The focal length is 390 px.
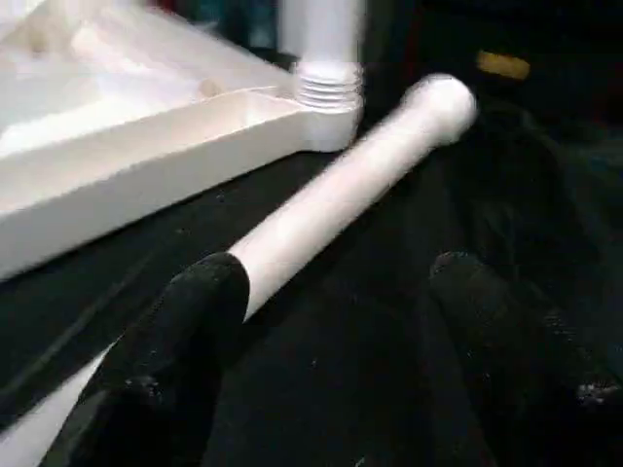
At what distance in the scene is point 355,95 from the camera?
0.34 metres

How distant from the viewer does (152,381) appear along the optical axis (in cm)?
6.0

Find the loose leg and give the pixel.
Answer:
(341, 185)

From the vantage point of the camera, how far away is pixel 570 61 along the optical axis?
1.657ft

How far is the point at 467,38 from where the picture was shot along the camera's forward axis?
0.53 metres
